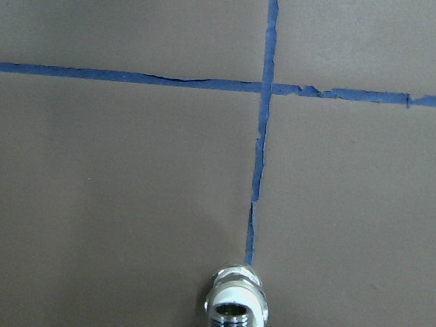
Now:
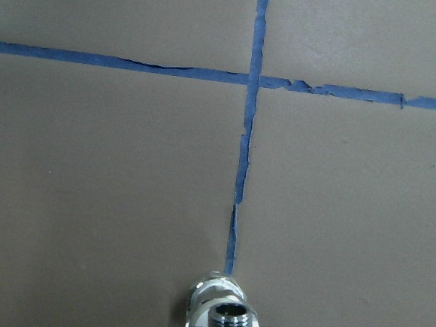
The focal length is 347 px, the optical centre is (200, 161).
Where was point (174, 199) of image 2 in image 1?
[198, 199]
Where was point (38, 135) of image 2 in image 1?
[77, 146]
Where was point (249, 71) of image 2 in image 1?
[262, 80]
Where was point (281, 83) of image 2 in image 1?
[292, 89]
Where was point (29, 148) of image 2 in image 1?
[71, 158]
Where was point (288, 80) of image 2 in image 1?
[298, 86]
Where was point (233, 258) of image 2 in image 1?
[252, 250]
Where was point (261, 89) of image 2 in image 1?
[273, 95]
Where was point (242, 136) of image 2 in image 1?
[257, 140]
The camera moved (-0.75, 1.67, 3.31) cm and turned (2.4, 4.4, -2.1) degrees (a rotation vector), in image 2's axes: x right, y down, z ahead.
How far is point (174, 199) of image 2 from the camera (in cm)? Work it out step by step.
Match in image 1: (198, 199)
Lens distortion: small
Without the rotation = (198, 199) rotated by (-2.4, -4.4, 2.1) degrees = (170, 213)
Shift in y = 213 - 199 = 14 px
Pixels from centre = 213 - 161 = 52 px
Depth = (focal length × move down - pixels from centre × move ahead) / shift = (347 × 1.67 - 52 × 3.31) / 14 = (579.49 - 172.12) / 14 = 407.37 / 14 = 29.1 cm
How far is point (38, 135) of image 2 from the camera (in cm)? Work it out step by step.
Match in image 1: (77, 146)
Lens distortion: small
Without the rotation = (77, 146) rotated by (-2.4, -4.4, 2.1) degrees = (47, 155)
Shift in y = 155 - 135 = 20 px
Pixels from centre = 155 - 161 = -6 px
Depth = (focal length × move down - pixels from centre × move ahead) / shift = (347 × 1.67 - (-6) × 3.31) / 20 = (579.49 - (-19.86)) / 20 = 599.35 / 20 = 30.0 cm
